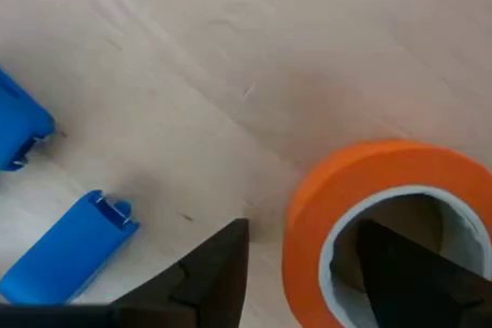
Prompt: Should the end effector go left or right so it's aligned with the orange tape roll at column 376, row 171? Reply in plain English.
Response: Relative to my fingers, the orange tape roll at column 376, row 171 is on my right.

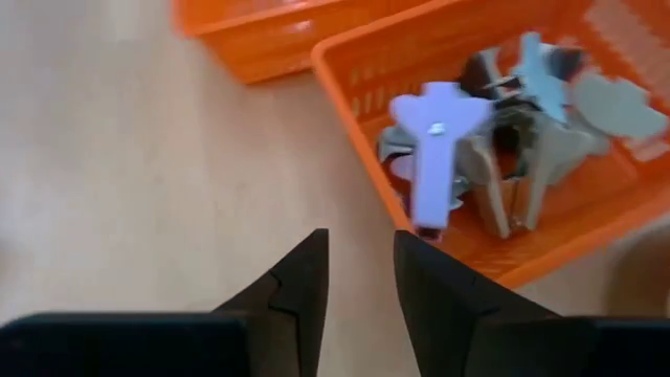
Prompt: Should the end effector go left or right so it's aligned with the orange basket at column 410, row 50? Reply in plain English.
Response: Relative to my fingers, the orange basket at column 410, row 50 is on my right.

